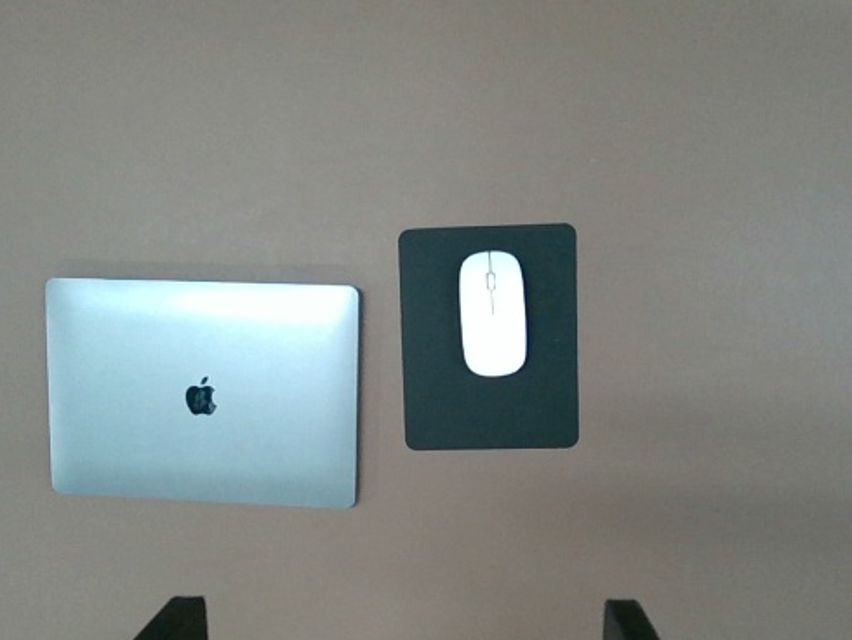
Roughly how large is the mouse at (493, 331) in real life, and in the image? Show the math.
Real size ≈ 11.3 cm
Endpoints: (490, 250), (495, 376)
Apparent size = √((495 - 490)² + (376 - 250)²) = 126 px
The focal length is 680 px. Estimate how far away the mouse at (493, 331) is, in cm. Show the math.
Distance from the camera = focal length · real size / apparent size = 680 · 11.3 / 126 = 61.0 cm
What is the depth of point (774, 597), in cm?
64.2
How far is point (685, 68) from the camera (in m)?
0.601
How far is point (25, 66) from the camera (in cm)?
62.9
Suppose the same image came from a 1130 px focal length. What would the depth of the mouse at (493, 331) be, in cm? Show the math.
Distance from the camera = focal length · real size / apparent size = 1130 · 11.3 / 126 = 101.3 cm
